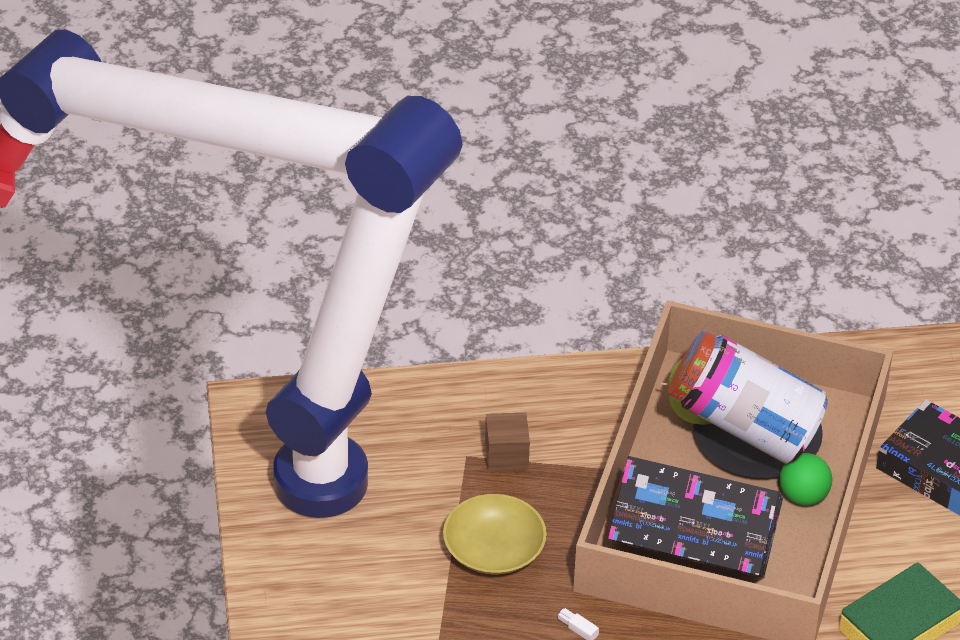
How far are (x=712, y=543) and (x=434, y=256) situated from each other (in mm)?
1725

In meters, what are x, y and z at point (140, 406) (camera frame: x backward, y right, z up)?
(-4.562, -0.517, -0.132)

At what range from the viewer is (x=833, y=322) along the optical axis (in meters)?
4.72

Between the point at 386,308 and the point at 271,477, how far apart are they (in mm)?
1451

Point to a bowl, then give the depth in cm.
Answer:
(494, 533), 322.8 cm

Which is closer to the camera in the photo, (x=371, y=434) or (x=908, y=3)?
(x=371, y=434)

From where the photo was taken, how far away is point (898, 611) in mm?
3125

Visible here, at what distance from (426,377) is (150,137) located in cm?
171.0

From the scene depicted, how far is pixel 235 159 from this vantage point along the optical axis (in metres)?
4.96

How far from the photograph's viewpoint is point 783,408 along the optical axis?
3.19 meters

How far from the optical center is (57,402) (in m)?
4.56

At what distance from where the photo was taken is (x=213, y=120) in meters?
2.99

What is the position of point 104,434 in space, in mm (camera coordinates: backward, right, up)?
(-4520, -566, -173)

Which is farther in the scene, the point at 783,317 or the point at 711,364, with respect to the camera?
the point at 783,317

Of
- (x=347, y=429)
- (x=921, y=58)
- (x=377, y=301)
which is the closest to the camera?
(x=377, y=301)

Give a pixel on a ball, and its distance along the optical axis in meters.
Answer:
(806, 479), 3.226 meters

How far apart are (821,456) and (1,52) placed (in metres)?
2.26

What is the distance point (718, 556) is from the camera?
313.9cm

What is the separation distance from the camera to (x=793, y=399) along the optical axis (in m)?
3.19
